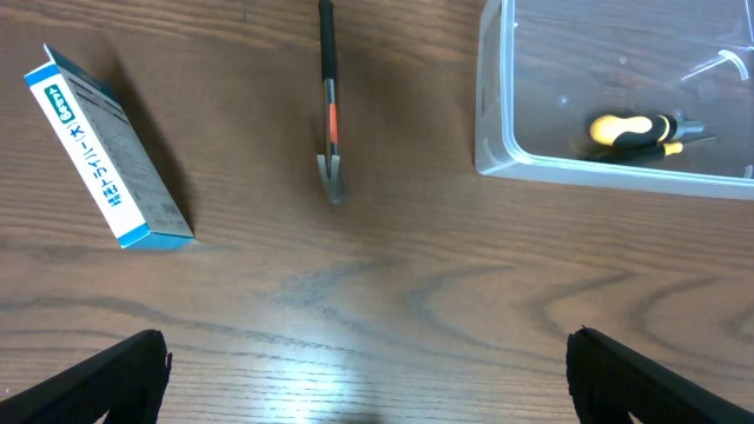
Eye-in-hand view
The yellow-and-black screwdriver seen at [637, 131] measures 1 in across.
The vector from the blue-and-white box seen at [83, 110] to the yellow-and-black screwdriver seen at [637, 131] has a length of 17 in.
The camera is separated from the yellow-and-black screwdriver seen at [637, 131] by 13 in.
